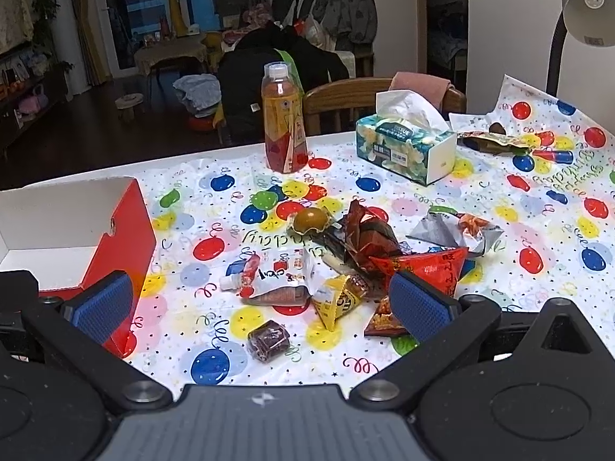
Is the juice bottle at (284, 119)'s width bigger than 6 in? No
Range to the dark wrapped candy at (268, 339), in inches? 14.1 in
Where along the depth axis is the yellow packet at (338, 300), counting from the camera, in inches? 15.0 in
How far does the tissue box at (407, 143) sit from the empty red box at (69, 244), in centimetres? 54.0 cm
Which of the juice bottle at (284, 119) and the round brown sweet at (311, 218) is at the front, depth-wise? The round brown sweet
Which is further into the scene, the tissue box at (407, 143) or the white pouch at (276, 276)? The tissue box
